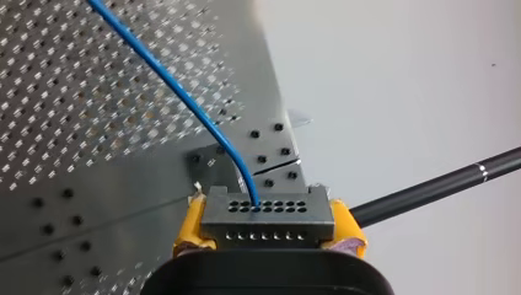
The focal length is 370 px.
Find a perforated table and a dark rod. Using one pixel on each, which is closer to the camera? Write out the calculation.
Perforated table: at (74, 123), depth: about 39.5 cm
Dark rod: at (442, 184), depth: about 51.1 cm
Comparison: 39.5 < 51.1
Answer: perforated table
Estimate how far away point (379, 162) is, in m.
0.498
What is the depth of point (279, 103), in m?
0.432
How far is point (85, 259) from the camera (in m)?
0.407
